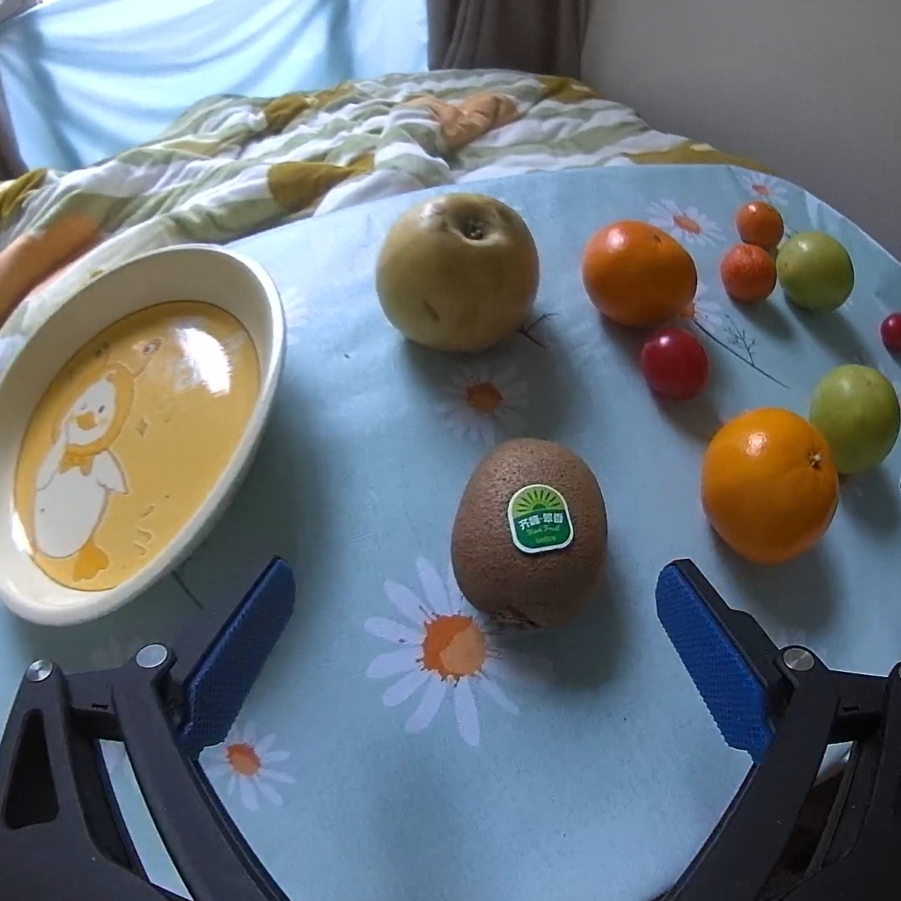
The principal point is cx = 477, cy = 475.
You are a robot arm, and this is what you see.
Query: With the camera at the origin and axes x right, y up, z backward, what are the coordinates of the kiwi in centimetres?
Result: (1.5, -3.8, -12.5)
